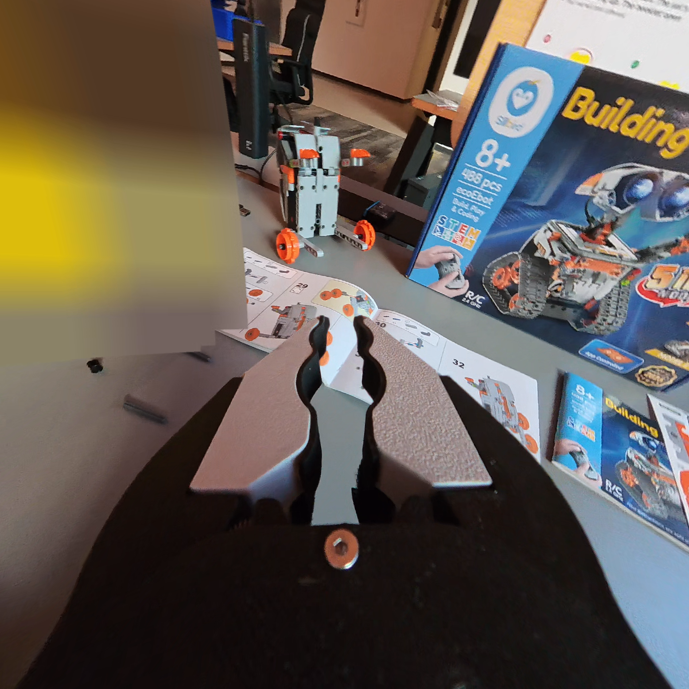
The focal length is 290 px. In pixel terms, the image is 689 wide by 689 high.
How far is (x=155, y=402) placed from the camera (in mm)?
216

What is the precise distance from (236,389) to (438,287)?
33.6cm

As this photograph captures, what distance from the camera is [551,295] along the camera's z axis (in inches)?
12.53

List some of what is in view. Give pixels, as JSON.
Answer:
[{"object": "open instruction booklet", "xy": [413, 342]}]

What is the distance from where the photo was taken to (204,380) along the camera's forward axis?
0.773 feet

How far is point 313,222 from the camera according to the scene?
0.38m

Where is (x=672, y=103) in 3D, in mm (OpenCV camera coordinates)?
(232, -171, 207)

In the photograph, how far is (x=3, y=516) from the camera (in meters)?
0.16

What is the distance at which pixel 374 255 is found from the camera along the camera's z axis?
1.357 ft

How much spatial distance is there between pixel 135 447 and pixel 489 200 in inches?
14.46

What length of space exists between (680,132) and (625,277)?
0.11 metres

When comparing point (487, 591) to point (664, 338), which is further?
point (664, 338)

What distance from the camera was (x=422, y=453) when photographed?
71 mm

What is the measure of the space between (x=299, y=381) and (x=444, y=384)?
46mm

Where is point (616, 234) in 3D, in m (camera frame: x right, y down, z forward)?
(0.244, -0.099, 0.262)

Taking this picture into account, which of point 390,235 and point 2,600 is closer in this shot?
point 2,600

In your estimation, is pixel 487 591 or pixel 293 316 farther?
pixel 293 316

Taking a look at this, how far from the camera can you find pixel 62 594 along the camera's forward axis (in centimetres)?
14.4
